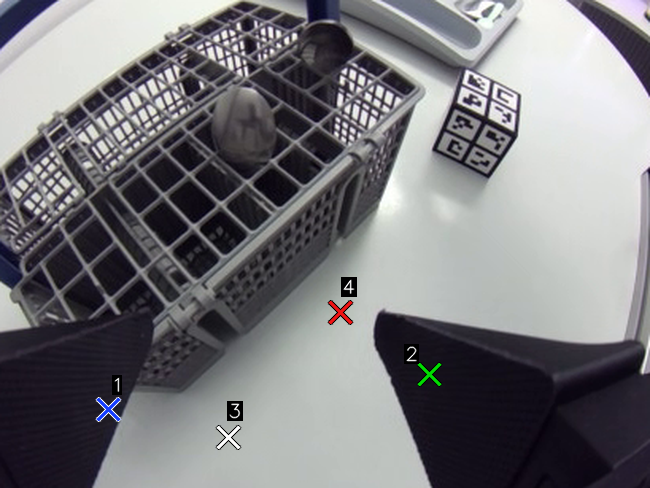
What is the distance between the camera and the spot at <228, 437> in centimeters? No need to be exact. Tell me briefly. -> Approximately 21 centimetres.
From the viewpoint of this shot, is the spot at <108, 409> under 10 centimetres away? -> yes
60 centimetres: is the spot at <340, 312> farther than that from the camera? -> no
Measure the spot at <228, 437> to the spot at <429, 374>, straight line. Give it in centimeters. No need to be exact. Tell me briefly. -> About 18 centimetres, straight-line.
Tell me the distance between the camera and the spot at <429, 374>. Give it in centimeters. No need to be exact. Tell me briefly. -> It's 8 centimetres away.
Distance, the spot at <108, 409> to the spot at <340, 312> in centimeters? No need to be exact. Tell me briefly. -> approx 19 centimetres
